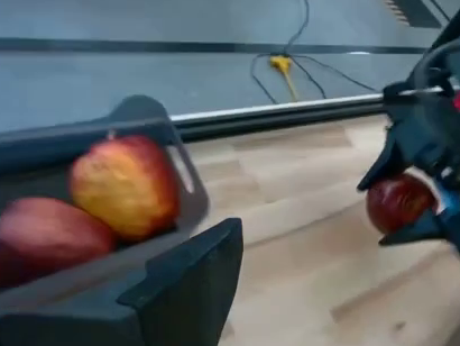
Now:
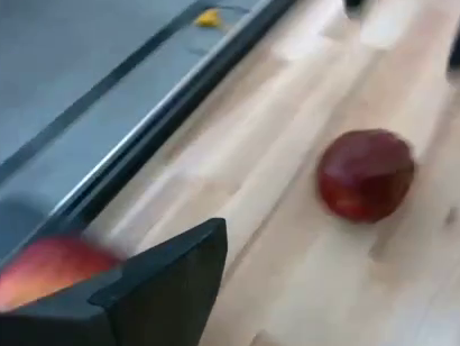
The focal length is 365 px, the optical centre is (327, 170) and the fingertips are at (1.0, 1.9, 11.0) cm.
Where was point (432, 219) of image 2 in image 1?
[386, 318]
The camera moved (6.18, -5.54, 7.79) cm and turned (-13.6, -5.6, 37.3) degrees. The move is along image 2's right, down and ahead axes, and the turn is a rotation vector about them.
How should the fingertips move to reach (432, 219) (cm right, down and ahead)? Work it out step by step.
Match in image 1: (386, 318)
Lens distortion: small
Without the rotation = (386, 318) rotated by (13.6, 5.6, -37.3) degrees = (467, 159)
Parallax in y = 159 - 219 = -60 px
Pixels from centre = 159 - 170 = -11 px
Depth = (focal length · move down - pixels from centre · move ahead) / parallax = (365 · (-5.54) - (-11) · 7.79) / (-60) = (-2022.1 - (-85.69)) / (-60) = -1936.41 / (-60) = 32.3 cm
Right of the camera = (x - centre x) · depth / focal length = (432 - 327) · 32.3 / 365 = 9.3 cm
Down from the camera = (y - centre y) · depth / focal length = (219 - 170) · 32.3 / 365 = 4.3 cm
From the fingertips = (right, down, depth) - fingertips = (9.3, 4.3, 32.3) - (1.0, 1.9, 11.0) = (8.3, 2.4, 21.3) cm
Would the fingertips close on that exact spot? no
